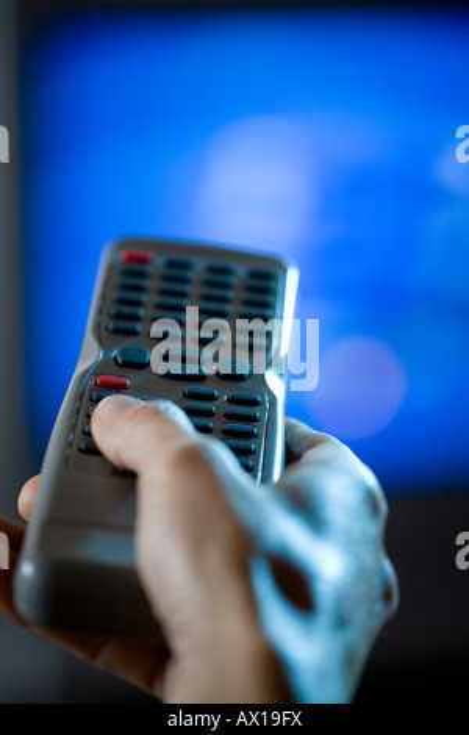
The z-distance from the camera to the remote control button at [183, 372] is 40 centimetres.
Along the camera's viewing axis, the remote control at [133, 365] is 41 centimetres out.
